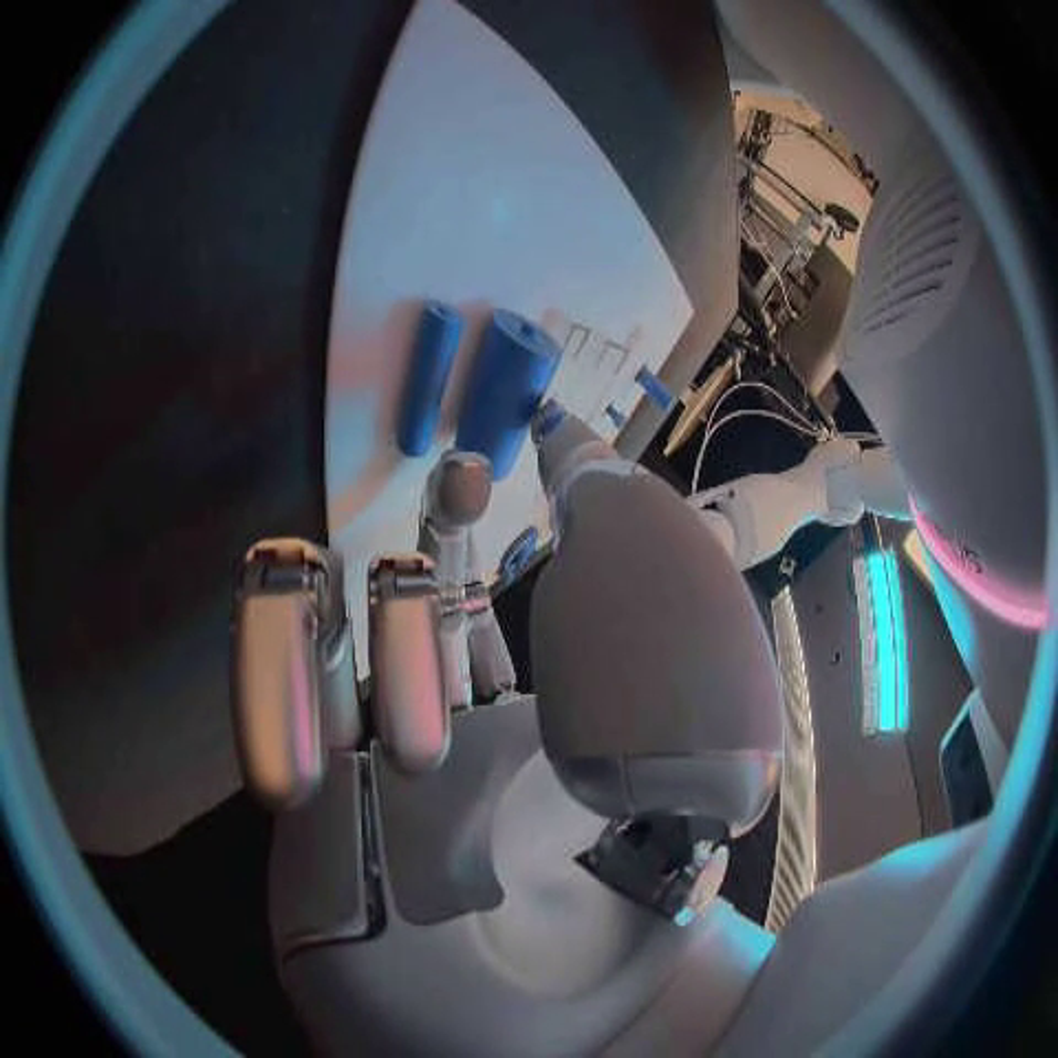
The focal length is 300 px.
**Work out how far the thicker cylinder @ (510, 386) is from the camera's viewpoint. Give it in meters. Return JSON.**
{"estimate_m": 0.114}

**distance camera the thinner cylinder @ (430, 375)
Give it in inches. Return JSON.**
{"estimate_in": 3.8}

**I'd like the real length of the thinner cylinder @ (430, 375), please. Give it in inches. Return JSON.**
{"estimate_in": 2.0}

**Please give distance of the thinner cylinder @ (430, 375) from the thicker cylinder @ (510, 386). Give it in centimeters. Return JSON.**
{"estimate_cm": 3.3}

